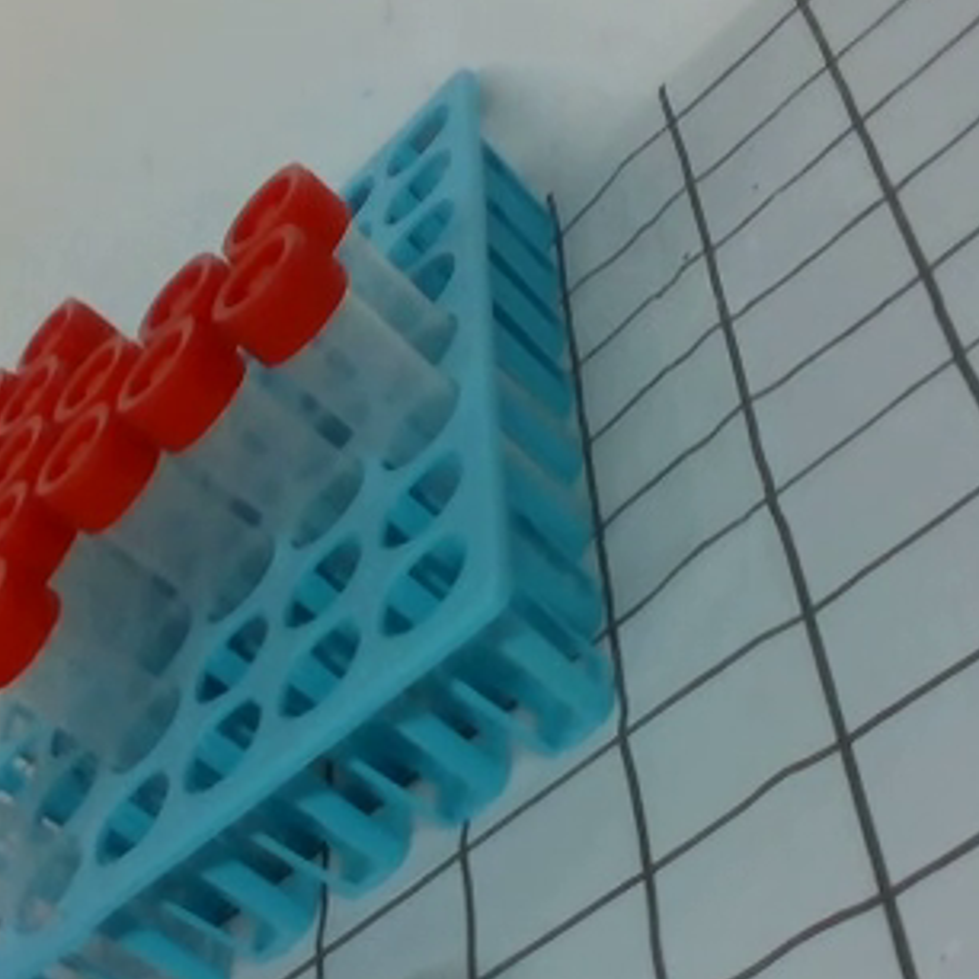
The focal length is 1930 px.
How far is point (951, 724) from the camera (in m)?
0.326
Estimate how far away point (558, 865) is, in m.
0.381
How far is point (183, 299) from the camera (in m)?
0.437
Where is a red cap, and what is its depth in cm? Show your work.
Pixel: (283, 292)
Edge pixels: (234, 338), (322, 250)
Size in the image = √((322 − 234)² + (338 − 250)²) = 124 px
Actual size ≈ 2.6 cm
Distance from the camera = focal length × actual size / size in the image = 1930 × 2.6 / 124 = 40.5 cm
